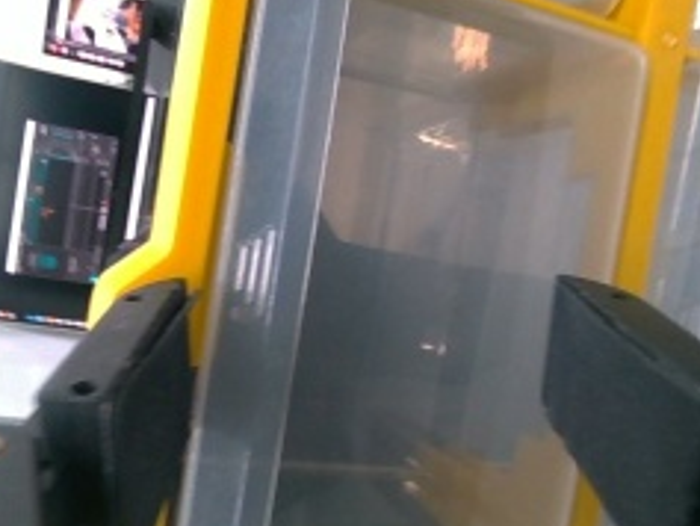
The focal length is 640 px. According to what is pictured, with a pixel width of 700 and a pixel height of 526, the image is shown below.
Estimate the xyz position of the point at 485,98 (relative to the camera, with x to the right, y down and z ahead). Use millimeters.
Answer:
(27, -33, 134)

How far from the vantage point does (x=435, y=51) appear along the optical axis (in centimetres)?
13.0

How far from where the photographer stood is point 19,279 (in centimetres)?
144.9

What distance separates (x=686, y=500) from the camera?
7.2 cm

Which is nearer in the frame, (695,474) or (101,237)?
(695,474)

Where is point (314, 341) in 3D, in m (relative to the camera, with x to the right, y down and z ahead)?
(-0.007, 0.016, 0.128)

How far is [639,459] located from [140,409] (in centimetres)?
6.0

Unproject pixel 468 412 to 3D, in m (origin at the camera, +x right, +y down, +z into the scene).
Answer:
(0.022, 0.028, 0.122)

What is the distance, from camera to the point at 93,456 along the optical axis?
64mm

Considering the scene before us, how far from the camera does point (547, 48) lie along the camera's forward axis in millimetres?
134

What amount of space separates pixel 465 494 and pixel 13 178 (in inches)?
61.01

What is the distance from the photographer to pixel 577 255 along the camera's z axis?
0.448 feet

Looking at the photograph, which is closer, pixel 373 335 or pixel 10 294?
pixel 373 335

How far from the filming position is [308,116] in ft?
0.348

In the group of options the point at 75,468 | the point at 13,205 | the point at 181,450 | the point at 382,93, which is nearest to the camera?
the point at 75,468

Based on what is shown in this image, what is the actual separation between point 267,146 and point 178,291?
1.09 inches

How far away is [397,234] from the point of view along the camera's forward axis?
0.132m

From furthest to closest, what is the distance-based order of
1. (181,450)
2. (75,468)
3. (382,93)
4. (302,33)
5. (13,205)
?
(13,205), (382,93), (302,33), (181,450), (75,468)

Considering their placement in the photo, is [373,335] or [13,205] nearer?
[373,335]

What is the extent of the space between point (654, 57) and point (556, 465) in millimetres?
86

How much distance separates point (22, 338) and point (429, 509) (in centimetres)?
145.1

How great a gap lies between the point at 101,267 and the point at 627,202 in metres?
1.503

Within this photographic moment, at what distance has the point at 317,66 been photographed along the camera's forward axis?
10.6 cm
